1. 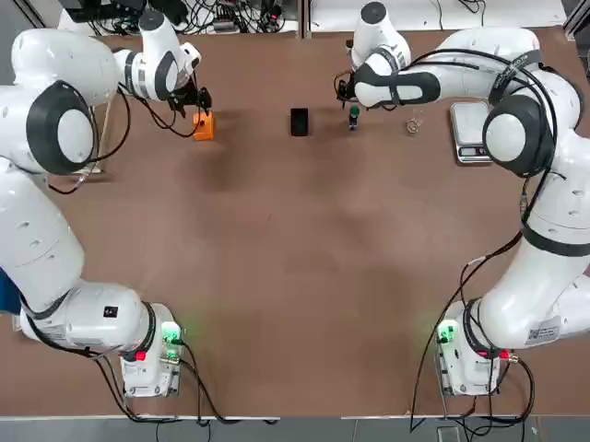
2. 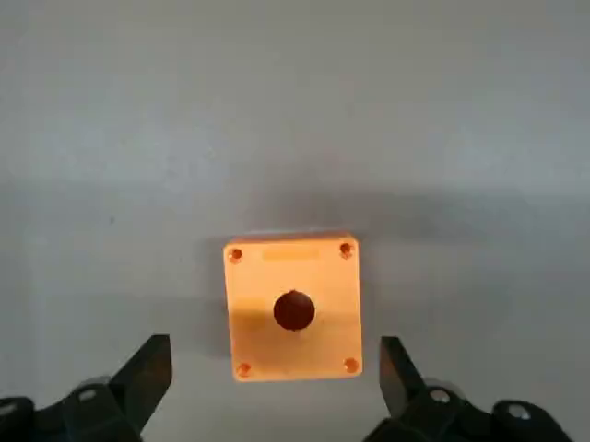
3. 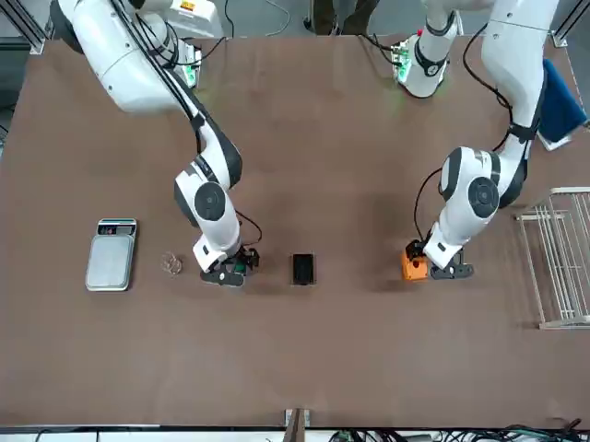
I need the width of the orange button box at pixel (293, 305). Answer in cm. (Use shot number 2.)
7.1 centimetres
